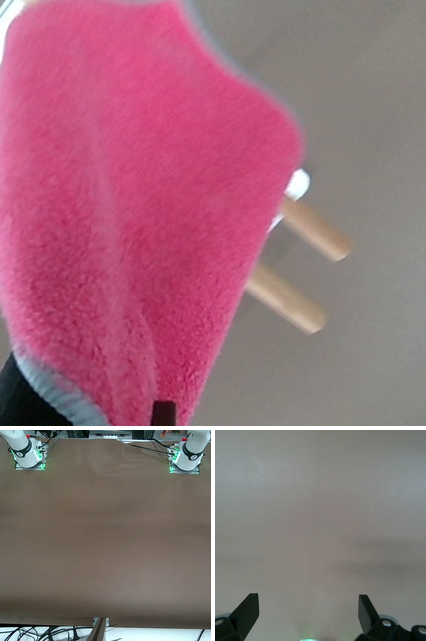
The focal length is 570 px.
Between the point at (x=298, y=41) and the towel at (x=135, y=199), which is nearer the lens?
The towel at (x=135, y=199)
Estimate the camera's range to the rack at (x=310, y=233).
12.9 inches
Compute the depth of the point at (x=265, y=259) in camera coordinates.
17.4 inches
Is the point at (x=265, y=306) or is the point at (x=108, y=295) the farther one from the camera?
The point at (x=265, y=306)
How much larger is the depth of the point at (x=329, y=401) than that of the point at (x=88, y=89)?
12.2 inches
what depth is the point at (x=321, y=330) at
18.8 inches
